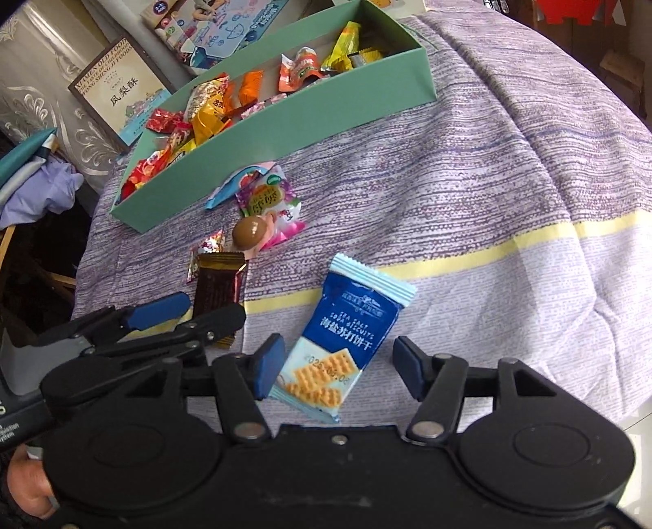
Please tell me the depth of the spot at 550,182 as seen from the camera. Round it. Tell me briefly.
About 16 centimeters.
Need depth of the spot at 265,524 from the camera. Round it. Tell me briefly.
It's about 3 centimeters away.
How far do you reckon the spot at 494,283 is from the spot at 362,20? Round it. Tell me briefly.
About 41 centimeters apart.
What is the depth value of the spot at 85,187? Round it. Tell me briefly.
Around 52 centimeters.
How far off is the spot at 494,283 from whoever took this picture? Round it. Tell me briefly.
About 16 centimeters from the camera.
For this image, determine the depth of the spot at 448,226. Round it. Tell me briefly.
Roughly 18 centimeters.
